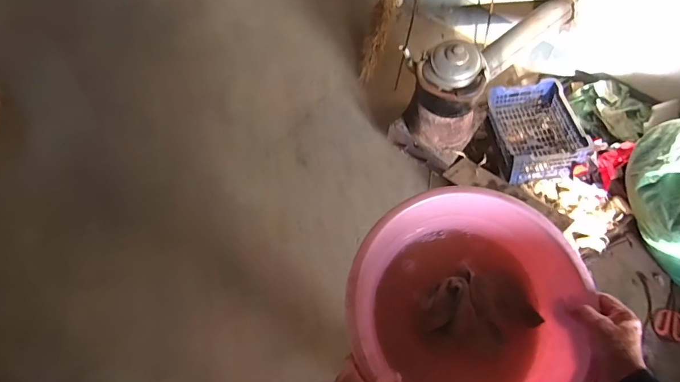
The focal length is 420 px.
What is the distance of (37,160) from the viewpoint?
1.88 meters

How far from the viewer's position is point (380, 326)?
674 millimetres

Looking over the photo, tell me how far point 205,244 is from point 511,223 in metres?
1.22

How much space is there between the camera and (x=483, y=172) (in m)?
1.39

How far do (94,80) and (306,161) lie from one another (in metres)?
0.98

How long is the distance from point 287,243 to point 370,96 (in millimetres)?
683

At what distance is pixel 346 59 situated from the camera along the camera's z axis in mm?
1808

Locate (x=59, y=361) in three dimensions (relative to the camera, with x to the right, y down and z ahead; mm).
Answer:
(-917, 569, 1514)

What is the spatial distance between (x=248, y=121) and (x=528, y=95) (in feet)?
3.62

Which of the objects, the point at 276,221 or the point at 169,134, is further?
the point at 169,134

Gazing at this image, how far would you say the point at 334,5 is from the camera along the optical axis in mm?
1909

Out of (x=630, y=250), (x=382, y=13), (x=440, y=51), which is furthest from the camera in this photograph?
(x=382, y=13)

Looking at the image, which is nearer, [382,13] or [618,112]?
[618,112]

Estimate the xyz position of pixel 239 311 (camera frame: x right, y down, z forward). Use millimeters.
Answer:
(-335, 416, 1491)

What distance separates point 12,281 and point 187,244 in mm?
645

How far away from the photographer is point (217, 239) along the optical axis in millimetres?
1594

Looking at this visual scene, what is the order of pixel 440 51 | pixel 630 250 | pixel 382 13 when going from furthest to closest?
pixel 382 13
pixel 630 250
pixel 440 51

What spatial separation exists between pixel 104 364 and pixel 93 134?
3.062ft

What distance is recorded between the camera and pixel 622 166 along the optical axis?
1.32m

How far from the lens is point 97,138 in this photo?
187.5cm

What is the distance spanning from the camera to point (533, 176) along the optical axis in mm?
1337

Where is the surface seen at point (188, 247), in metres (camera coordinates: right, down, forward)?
(-0.540, 0.206, 1.606)

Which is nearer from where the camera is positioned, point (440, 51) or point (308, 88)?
point (440, 51)
